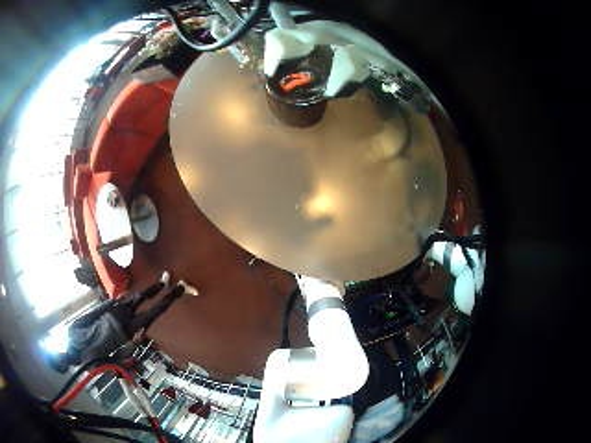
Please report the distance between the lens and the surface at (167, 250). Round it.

58 in

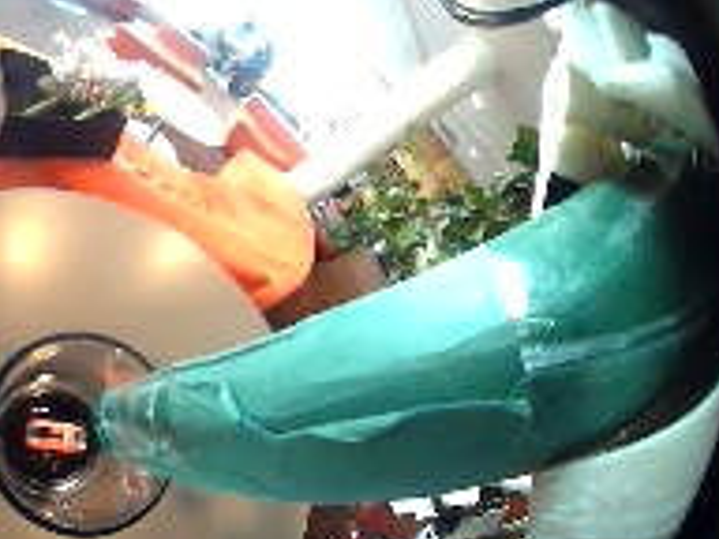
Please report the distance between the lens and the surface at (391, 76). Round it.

172 in

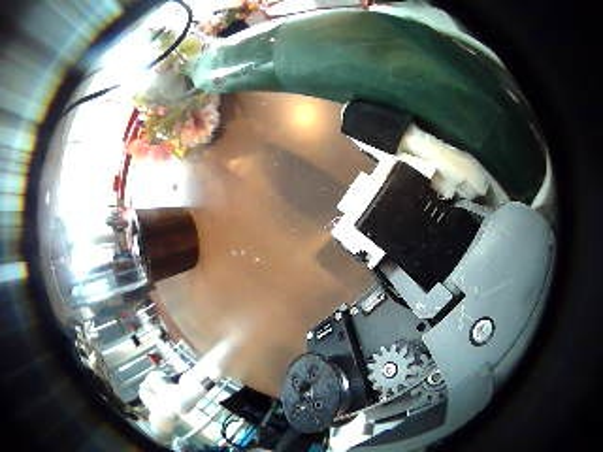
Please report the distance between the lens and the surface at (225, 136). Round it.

6 in

